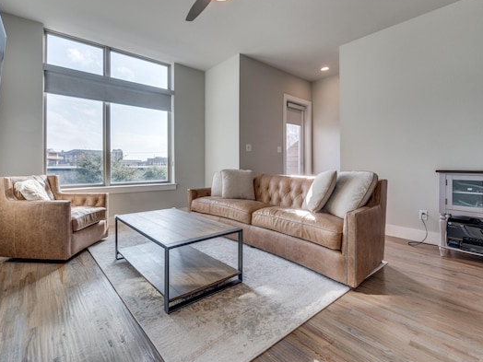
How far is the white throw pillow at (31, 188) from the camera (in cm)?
247.1
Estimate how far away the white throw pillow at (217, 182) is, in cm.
365.2
